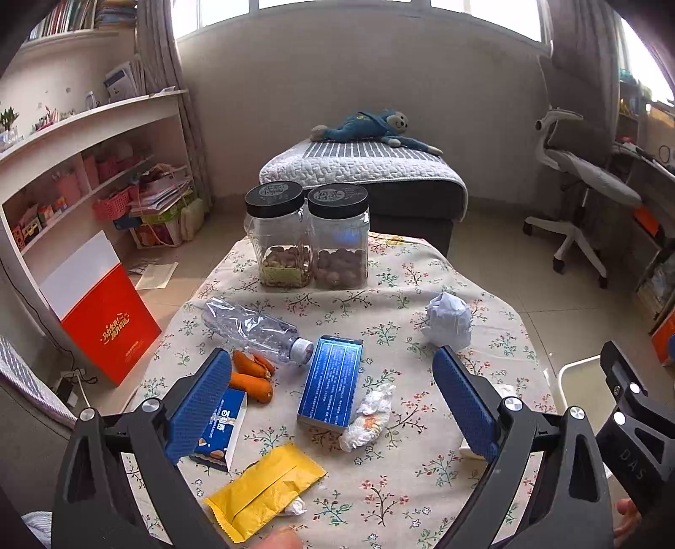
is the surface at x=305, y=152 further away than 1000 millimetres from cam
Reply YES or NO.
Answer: NO
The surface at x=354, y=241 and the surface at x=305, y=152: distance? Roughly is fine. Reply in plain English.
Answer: Taking depth into account, the surface at x=354, y=241 and the surface at x=305, y=152 are 489 millimetres apart.
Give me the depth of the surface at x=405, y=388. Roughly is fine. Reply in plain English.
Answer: The picture puts the surface at x=405, y=388 at a depth of 301 millimetres.
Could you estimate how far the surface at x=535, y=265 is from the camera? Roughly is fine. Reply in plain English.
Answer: From the viewpoint of this photo, the surface at x=535, y=265 is 883 millimetres away.
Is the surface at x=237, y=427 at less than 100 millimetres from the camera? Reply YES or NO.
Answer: NO
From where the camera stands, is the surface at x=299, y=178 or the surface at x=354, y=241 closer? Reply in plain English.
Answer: Of the surface at x=299, y=178 and the surface at x=354, y=241, the camera is closer to the surface at x=354, y=241.
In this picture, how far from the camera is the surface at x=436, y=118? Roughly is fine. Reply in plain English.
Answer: The camera is separated from the surface at x=436, y=118 by 987 millimetres.
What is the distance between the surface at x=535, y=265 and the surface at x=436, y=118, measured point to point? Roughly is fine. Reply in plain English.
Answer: The actual distance between the surface at x=535, y=265 and the surface at x=436, y=118 is close to 808 millimetres.
